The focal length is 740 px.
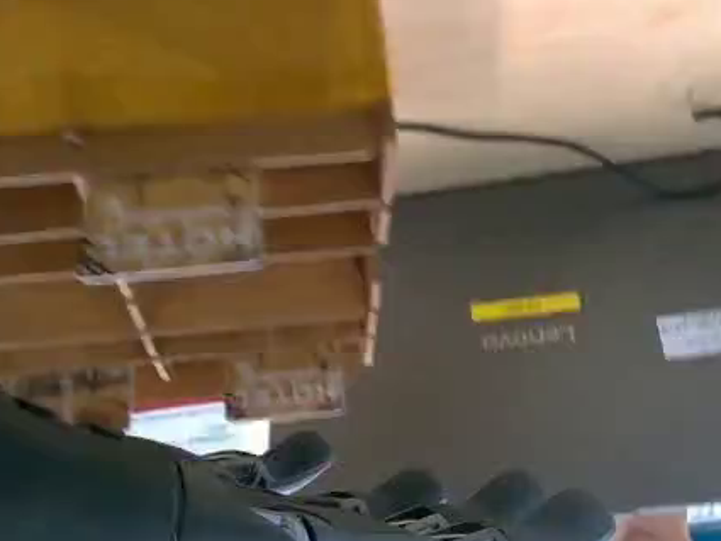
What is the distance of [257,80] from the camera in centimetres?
24.5

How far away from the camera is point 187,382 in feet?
1.196

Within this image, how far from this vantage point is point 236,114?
24.4cm

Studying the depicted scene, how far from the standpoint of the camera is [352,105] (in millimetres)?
248

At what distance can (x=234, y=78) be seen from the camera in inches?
9.61
